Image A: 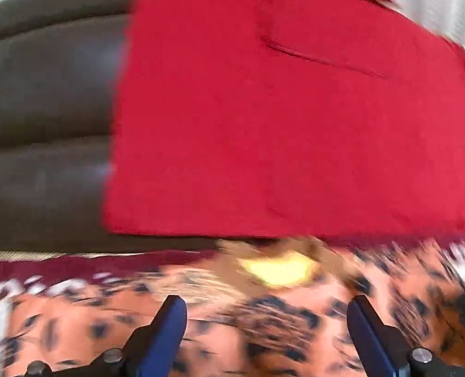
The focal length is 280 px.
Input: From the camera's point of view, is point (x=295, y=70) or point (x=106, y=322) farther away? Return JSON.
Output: {"result": "point (x=295, y=70)"}
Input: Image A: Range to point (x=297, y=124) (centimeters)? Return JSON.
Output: {"result_cm": 44.8}
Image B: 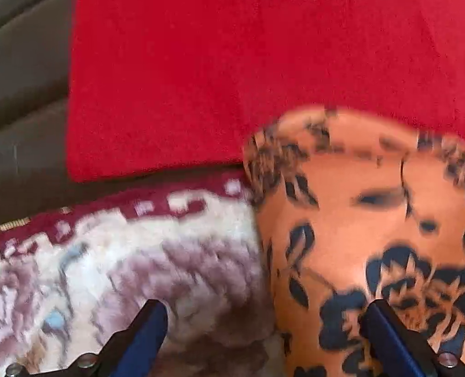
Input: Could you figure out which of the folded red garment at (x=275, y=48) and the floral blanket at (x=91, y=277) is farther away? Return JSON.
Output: {"result": "folded red garment"}
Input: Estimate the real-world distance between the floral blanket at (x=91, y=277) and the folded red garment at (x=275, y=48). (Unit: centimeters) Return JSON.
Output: {"result_cm": 38.8}
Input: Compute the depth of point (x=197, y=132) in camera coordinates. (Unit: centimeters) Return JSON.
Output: {"result_cm": 39.2}
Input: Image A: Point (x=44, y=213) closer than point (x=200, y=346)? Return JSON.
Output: {"result": false}
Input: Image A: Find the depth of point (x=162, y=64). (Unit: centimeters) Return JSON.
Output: {"result_cm": 41.7}
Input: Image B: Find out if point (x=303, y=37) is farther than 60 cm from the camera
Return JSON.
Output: {"result": false}
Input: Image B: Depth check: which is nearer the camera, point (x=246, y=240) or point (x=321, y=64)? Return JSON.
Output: {"result": "point (x=246, y=240)"}
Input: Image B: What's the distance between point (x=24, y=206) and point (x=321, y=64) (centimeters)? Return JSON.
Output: {"result_cm": 53.9}
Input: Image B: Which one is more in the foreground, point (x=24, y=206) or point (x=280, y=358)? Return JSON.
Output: {"result": "point (x=280, y=358)"}
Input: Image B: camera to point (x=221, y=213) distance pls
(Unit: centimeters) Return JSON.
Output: {"result_cm": 30.0}
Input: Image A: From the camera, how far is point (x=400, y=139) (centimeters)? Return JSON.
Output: {"result_cm": 48.8}
